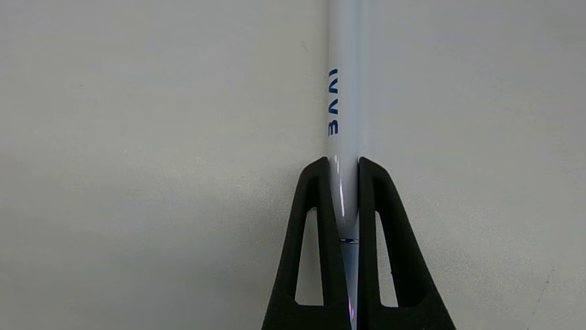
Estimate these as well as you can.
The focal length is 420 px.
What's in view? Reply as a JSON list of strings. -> ["slim white pen with blue lettering", "black gripper fingers", "pale flat surface"]
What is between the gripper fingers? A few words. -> a white pen
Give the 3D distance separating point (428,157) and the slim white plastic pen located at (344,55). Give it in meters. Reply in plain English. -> Between point (428,157) and the slim white plastic pen located at (344,55), the distance is 0.047 m.
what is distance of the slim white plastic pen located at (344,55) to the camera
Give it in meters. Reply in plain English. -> The distance between the camera and the slim white plastic pen located at (344,55) comes out to 0.150 m.
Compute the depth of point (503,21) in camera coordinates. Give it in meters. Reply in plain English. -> The distance between the lens and point (503,21) is 0.159 m.
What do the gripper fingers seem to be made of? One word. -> plastic
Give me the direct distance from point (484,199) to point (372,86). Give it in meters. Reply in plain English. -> The straight-line distance between point (484,199) and point (372,86) is 0.057 m.
